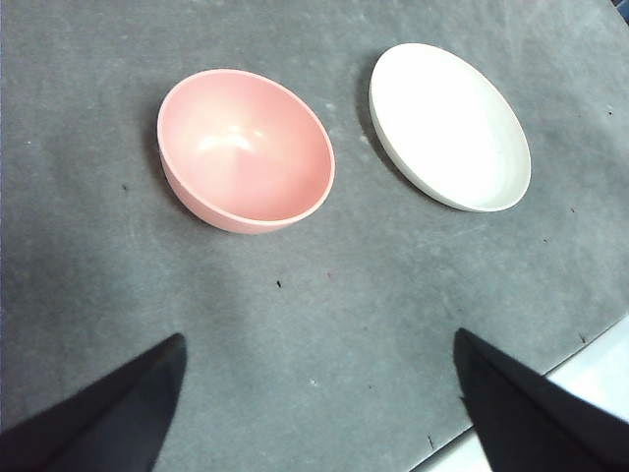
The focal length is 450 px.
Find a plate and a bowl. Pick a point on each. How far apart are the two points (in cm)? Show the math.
Plate: pixel (449, 126), depth ~ 48.6 cm
Bowl: pixel (246, 150), depth ~ 34.9 cm
Gap across the image ~ 20.5 cm
Depth gap = 48.6 - 34.9 = 13.7 cm
Straight-line distance = sqrt(gap across the image**2 + depth gap**2) = sqrt(20.5**2 + 13.7**2) = 24.7 cm
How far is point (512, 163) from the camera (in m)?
0.49
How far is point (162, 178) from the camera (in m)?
0.32
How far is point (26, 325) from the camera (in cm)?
24.6
